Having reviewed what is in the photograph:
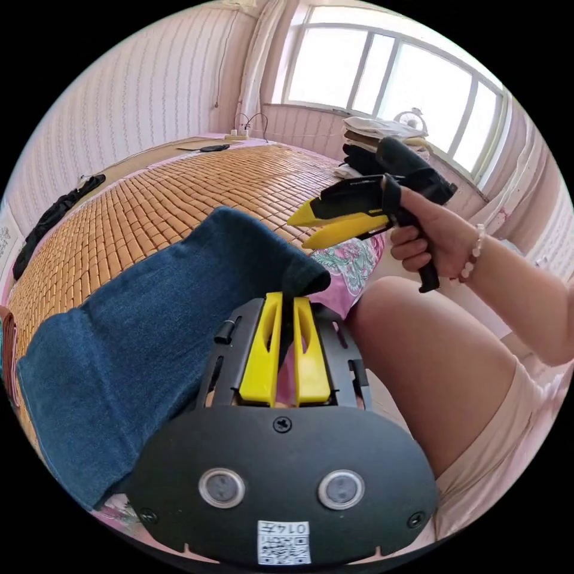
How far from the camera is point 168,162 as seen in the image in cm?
58.5

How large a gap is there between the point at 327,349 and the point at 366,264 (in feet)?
1.106

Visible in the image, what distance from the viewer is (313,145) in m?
1.340

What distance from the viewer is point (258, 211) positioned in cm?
35.5

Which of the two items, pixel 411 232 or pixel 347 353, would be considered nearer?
pixel 347 353

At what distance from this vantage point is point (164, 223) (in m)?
0.299

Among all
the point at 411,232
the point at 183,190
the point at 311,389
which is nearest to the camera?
the point at 311,389

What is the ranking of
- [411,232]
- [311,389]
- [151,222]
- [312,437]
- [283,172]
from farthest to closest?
[283,172] > [151,222] > [411,232] > [311,389] > [312,437]

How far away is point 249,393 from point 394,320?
238 mm

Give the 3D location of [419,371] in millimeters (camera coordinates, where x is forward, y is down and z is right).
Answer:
(171, 107, 177)

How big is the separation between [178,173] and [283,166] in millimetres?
442

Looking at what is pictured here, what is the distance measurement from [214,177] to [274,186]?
8.55 inches

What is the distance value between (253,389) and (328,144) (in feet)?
6.443

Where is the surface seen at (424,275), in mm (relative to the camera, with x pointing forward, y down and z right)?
(158, -20, 158)

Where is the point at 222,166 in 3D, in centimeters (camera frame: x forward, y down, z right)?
(54.1, -51.2, -26.8)

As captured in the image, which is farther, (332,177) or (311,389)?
(332,177)

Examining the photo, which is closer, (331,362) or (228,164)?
(331,362)

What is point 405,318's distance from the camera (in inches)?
8.27

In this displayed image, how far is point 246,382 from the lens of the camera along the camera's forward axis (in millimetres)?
64

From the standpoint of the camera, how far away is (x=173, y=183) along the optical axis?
419mm

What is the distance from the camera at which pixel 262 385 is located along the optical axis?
0.063 metres

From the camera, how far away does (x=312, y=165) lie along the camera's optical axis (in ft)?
2.281

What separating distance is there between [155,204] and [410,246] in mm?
575
